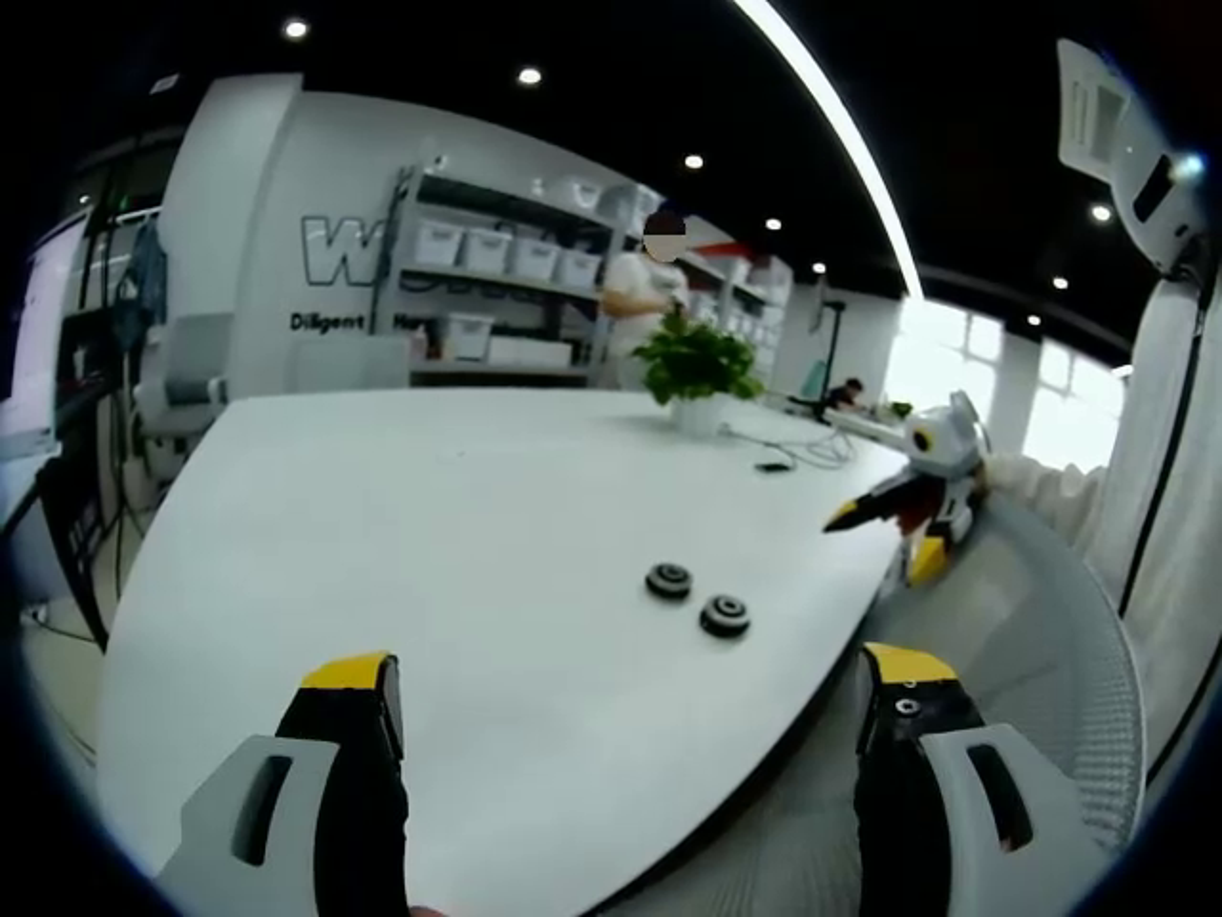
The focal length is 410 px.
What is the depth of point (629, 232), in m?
2.585
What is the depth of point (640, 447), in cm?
84.6
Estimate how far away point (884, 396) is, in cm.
444.9
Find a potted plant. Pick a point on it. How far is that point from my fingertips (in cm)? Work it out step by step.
Where the fingertips would meet: pixel (634, 657), depth ~ 11.6 cm
Potted plant: pixel (697, 363), depth ~ 97.1 cm
Forward = object depth - fingertip depth = 97.1 - 11.6 = 85.5 cm
Right of the fingertips ~ 18.2 cm
Down from the fingertips ~ -31.6 cm
Straight-line distance = sqrt(forward**2 + right**2 + down**2) = sqrt(85.5**2 + 18.2**2 + (-31.6)**2) = 93.0 cm
